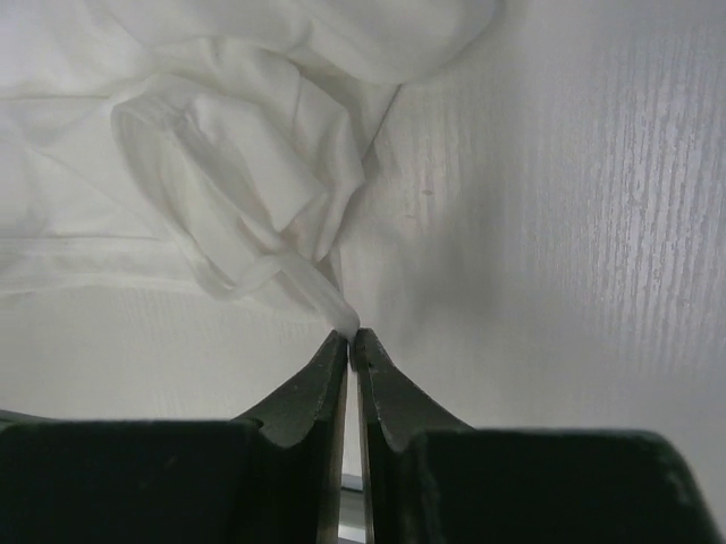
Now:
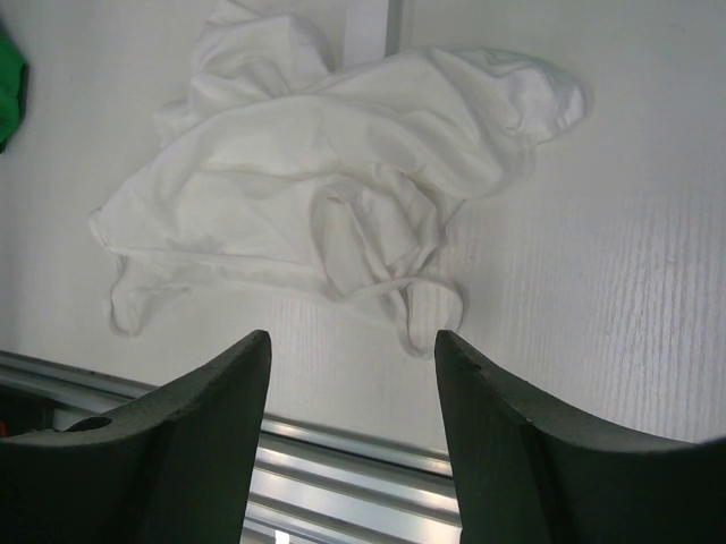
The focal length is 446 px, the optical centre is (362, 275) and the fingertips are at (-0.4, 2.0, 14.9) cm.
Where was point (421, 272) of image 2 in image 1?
[342, 231]
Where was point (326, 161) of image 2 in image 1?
[135, 52]
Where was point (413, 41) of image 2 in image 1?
out of view
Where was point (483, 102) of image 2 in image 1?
out of view
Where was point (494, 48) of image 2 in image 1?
out of view
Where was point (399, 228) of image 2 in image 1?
[283, 162]
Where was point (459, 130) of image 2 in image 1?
out of view
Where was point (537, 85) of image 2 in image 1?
out of view
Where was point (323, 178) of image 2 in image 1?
[138, 87]
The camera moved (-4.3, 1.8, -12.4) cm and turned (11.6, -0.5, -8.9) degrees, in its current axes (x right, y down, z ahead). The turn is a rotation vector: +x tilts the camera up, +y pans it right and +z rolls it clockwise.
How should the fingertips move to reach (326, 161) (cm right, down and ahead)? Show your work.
Match in image 1: (135, 52)
Lens distortion: small
Corrected for the turn = (135, 52) rotated by (-11.6, 0.5, 8.9) degrees = (185, 128)
Parallax in x = 185 - 326 = -141 px
Pixels from centre = 185 - 362 = -177 px
Depth = (focal length * move right - pixels from centre * move ahead) / parallax = (446 * (-4.3) - (-177) * (-12.4)) / (-141) = (-1917.8 - 2194.8) / (-141) = -4112.6 / (-141) = 29.2 cm
Right of the camera = (x - centre x) * depth / focal length = (326 - 362) * 29.2 / 446 = -2.4 cm
Down from the camera = (y - centre y) * depth / focal length = (161 - 275) * 29.2 / 446 = -7.5 cm
Offset = (right, down, depth) - fingertips = (-2.4, -7.5, 29.2) - (-0.4, 2.0, 14.9) = (-2.0, -9.5, 14.3) cm
Would closing now pinch that exact spot? no
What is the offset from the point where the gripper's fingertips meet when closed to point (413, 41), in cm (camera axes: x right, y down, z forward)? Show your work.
Match in image 1: out of view, so can't triangulate
Depth by eye ~ 28.7 cm
Right of the camera ~ 3.3 cm
Down from the camera ~ -15.3 cm
Offset = (right, down, depth) - fingertips = (3.3, -15.3, 28.7) - (-0.4, 2.0, 14.9) = (3.7, -17.3, 13.8) cm
Would closing now pinch that exact spot? no
